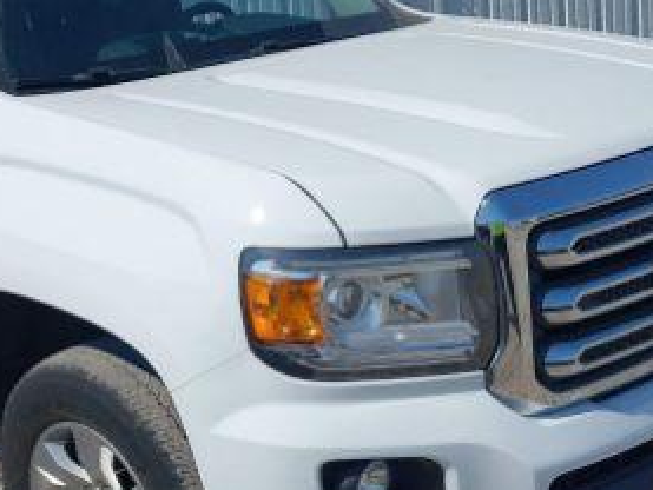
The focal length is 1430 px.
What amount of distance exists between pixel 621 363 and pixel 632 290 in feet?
0.52

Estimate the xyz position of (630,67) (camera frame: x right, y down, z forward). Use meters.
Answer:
(0.77, -0.45, 3.79)

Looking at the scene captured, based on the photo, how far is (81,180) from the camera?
3301 millimetres

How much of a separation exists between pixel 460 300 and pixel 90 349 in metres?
0.91

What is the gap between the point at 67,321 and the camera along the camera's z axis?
3540 mm

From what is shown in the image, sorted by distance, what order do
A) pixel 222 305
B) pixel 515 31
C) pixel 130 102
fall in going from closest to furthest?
pixel 222 305 → pixel 130 102 → pixel 515 31

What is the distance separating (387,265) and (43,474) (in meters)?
1.14

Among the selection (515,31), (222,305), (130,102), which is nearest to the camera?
(222,305)

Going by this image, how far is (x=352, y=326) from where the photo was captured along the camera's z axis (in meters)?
2.86

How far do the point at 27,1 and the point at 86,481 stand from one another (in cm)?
145

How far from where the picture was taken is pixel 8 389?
383 cm

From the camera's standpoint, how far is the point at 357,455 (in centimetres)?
282

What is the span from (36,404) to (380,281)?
99 centimetres

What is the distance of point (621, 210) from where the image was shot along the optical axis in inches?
123

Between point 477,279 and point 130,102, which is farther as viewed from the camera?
point 130,102

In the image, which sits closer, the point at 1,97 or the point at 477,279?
the point at 477,279

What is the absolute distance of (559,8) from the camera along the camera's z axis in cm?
1208

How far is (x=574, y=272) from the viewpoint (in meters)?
3.02

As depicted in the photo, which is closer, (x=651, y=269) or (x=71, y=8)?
(x=651, y=269)

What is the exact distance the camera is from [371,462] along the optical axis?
2.86 metres

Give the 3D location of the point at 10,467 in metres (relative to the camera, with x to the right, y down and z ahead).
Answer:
(-0.79, 0.56, 3.53)

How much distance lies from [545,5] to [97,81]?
341 inches

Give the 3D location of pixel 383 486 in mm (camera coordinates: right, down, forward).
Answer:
(113, 485, 2891)
